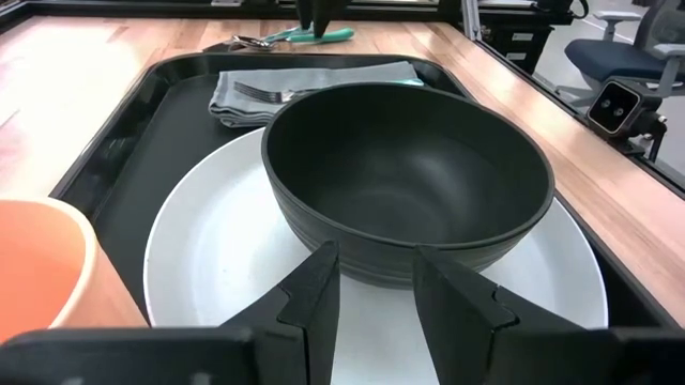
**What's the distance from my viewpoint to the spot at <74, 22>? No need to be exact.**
Maybe 0.56 m.

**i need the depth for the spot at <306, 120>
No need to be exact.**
Roughly 0.21 m.

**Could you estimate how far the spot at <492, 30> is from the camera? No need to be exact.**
The spot at <492, 30> sits about 0.68 m away.

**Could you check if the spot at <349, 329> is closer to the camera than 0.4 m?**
yes

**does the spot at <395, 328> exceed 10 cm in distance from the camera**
yes

